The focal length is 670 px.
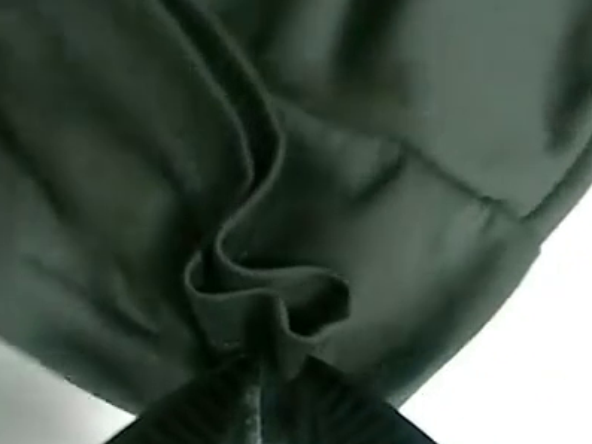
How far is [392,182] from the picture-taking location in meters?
0.144

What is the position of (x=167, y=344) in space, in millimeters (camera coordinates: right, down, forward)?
(-29, 28, 150)

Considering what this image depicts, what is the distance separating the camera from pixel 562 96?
0.145 metres

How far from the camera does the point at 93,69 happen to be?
0.146 m

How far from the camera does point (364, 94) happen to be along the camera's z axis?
143 mm

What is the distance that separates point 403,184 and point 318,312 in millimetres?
33

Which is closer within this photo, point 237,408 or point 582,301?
point 237,408

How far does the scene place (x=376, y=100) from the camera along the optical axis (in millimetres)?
142

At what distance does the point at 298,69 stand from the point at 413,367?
0.231 ft

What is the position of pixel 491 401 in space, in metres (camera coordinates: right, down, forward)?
(0.050, 0.046, 0.169)

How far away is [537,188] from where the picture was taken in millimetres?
148

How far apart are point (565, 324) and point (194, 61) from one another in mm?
107

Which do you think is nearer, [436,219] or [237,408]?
[237,408]

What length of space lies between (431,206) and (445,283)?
0.70 inches

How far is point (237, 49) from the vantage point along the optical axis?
0.142 meters

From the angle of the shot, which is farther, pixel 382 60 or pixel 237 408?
pixel 382 60

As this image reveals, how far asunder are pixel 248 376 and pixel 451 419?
71 mm

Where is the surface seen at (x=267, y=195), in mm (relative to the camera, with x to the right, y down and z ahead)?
(-6, -6, 147)

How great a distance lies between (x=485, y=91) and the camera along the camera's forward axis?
143 millimetres

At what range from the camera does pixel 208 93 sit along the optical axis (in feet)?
0.473
